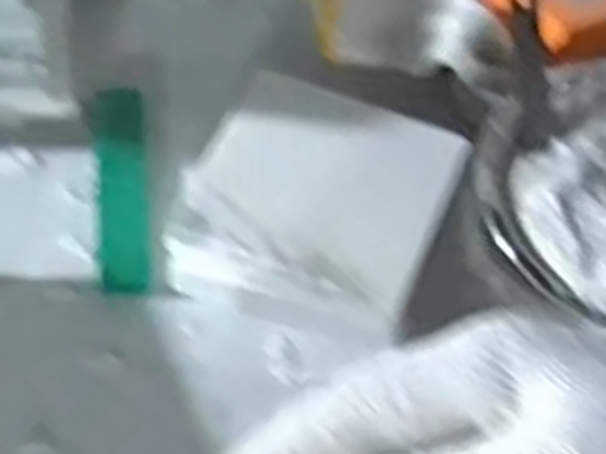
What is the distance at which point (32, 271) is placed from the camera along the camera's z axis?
492 mm

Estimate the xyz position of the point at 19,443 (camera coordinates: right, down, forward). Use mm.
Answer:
(-115, 88, 443)

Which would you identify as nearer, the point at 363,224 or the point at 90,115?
the point at 363,224

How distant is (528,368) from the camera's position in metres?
0.314

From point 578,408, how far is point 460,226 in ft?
0.735

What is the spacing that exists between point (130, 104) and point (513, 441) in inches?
11.92

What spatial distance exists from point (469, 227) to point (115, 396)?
0.177 m

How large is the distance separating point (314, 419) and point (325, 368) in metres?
0.170

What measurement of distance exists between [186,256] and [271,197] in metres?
0.044

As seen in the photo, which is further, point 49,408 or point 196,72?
point 196,72

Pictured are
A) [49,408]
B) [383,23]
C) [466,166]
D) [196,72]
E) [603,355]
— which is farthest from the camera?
[196,72]

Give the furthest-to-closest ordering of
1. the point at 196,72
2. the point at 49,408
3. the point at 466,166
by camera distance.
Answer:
1. the point at 196,72
2. the point at 466,166
3. the point at 49,408

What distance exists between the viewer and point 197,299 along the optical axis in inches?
19.34

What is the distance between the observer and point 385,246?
472 millimetres

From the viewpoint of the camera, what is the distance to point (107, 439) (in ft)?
1.490

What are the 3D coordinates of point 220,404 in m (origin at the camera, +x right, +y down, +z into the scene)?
(-0.035, 0.075, 0.470)

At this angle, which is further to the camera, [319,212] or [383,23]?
[383,23]

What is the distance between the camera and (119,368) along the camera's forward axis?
0.471 meters

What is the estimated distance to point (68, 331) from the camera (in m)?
0.477

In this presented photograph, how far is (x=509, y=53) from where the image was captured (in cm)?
53.9

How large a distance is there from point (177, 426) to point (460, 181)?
0.538 ft

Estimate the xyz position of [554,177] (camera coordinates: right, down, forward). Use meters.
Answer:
(0.108, -0.021, 0.512)

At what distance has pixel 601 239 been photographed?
49.1 centimetres
